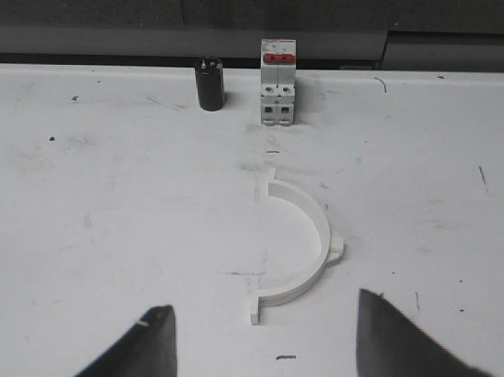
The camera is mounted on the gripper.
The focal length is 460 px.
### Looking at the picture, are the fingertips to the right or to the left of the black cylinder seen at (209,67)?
right

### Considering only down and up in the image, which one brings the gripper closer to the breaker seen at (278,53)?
up

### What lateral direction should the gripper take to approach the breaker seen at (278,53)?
right

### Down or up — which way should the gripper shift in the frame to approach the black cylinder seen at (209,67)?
up

